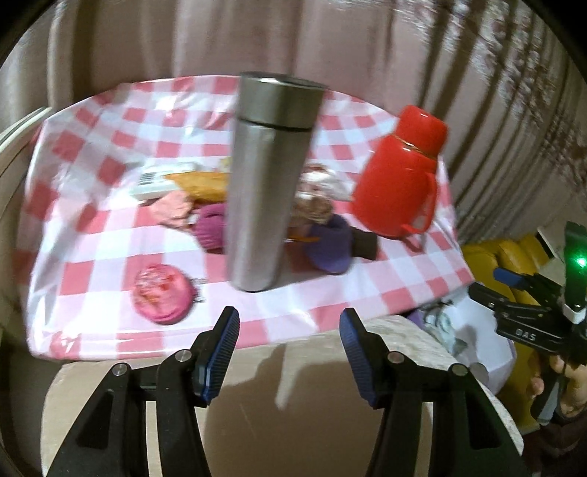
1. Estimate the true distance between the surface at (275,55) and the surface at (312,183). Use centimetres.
48 cm
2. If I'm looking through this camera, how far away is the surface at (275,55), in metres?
0.48 m
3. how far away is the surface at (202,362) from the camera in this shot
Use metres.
0.07 m
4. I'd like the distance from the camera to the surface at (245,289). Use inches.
10 in
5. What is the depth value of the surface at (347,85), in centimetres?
58 cm
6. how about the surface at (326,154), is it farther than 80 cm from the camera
no
